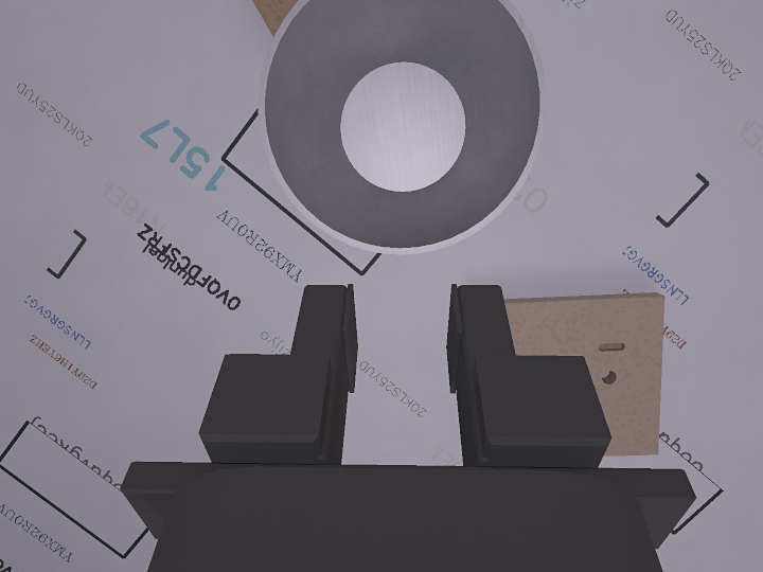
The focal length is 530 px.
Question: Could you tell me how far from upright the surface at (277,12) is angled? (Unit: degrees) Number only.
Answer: 90

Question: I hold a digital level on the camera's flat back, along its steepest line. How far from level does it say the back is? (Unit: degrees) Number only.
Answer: 11

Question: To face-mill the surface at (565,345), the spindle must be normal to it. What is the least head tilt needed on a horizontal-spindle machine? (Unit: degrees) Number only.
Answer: 90

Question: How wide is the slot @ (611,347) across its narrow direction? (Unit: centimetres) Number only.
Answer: 0.5

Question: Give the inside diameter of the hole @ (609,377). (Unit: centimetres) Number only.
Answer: 0.8

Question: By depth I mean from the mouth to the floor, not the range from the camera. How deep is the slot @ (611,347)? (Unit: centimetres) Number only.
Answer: 0.5

